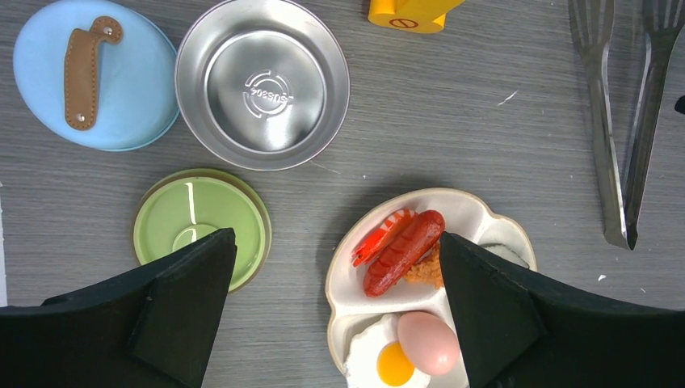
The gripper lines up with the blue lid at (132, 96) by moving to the left.
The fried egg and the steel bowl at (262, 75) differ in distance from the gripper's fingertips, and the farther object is the fried egg.
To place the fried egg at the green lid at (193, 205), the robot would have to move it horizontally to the left in the image.
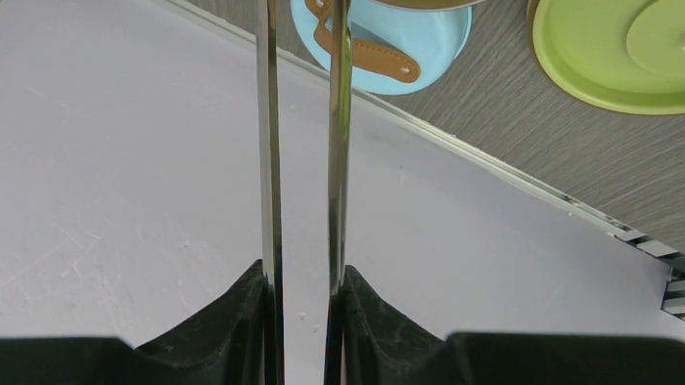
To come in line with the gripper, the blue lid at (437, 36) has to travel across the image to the left.
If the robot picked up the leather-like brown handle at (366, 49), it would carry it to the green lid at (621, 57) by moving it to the right in the frame.
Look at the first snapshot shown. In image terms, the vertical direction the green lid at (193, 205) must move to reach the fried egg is down.
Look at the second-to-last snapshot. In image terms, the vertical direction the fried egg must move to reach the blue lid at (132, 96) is up.
